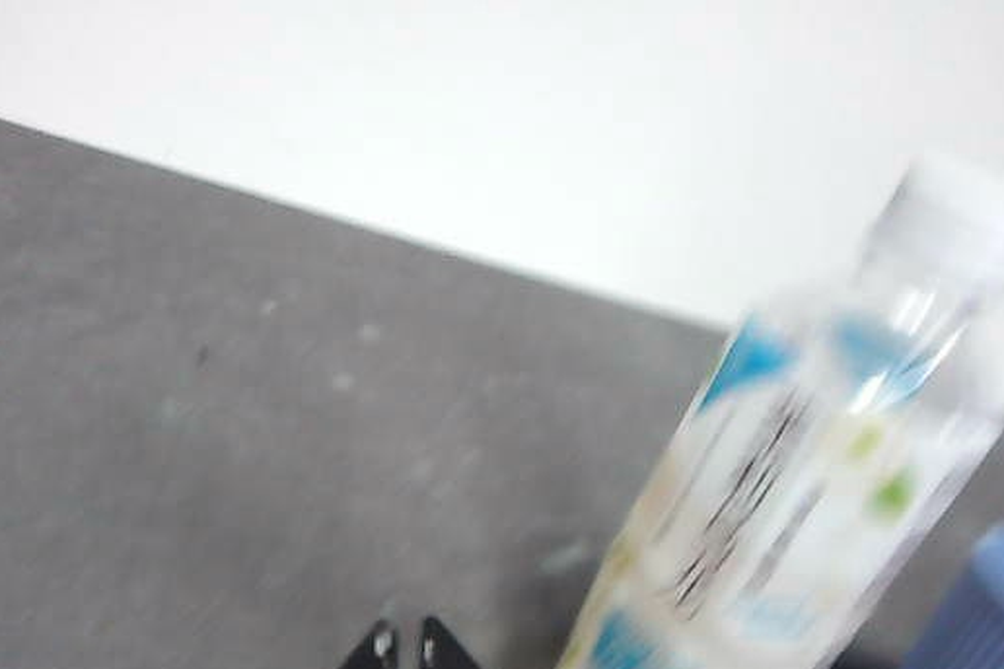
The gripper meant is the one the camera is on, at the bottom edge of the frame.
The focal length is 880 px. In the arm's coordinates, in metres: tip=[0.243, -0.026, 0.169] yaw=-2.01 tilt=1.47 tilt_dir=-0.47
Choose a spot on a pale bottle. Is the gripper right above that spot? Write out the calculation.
Pale bottle: pixel (785, 514)
Spot straight below the gripper: below the image
Error right in the image: about 0.090 m
Error up in the image: about 0.079 m
Image right, in the arm's axes = (cos(yaw), sin(yaw)) = (cos(-2.01), sin(-2.01)) = (-0.425, -0.905)
Image up, in the arm's axes = (-sin(yaw), cos(yaw)) = (0.905, -0.425)
Move = error right * image right + error up * image up = 0.090 * (-0.425, -0.905) + 0.079 * (0.905, -0.425) = (0.033, -0.115) m
New position = tip + move = (0.243, -0.026) + (0.033, -0.115) = (0.276, -0.141) m
Distance to move = sqrt(0.033^2 + (-0.115)^2) = 0.120 m
Lined up (within 0.02 m)? 0.120 >= 0.02, so no
